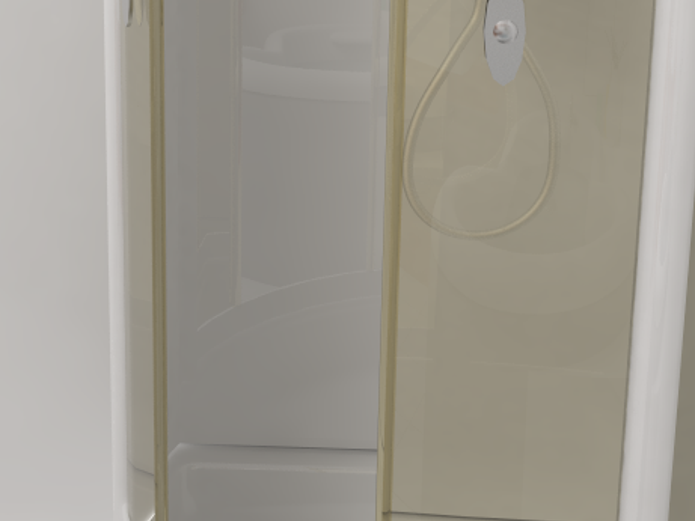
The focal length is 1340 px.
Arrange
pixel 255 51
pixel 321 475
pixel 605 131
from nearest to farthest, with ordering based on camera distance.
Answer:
pixel 605 131, pixel 255 51, pixel 321 475

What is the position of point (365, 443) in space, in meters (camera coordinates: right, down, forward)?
(0.03, 0.32, 2.43)

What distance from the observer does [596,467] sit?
1.47 m

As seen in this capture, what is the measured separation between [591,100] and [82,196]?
120cm

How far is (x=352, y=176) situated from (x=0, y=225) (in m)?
0.63

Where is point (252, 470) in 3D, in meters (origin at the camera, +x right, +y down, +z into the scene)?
(-0.17, 0.37, 2.38)

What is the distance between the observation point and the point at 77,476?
248 cm

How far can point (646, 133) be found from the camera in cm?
135

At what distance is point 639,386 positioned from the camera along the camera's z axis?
4.66 feet

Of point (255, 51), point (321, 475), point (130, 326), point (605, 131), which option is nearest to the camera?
point (605, 131)

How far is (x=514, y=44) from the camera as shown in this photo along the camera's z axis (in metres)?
1.32

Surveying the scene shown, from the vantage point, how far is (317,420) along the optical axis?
2.42 meters

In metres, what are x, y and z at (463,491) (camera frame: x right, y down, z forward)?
(0.13, 0.25, 1.49)

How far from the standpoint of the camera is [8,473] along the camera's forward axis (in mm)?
2483

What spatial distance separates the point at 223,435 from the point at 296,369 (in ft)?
0.60

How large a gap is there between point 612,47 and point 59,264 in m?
1.31

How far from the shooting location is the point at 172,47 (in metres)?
2.20

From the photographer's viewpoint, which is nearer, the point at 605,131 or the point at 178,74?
the point at 605,131

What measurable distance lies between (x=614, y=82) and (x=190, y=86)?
3.43 ft

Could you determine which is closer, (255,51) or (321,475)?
(255,51)

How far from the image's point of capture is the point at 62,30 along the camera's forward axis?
2231 millimetres

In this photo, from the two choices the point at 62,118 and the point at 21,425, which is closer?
the point at 62,118

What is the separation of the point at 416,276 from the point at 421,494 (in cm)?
25
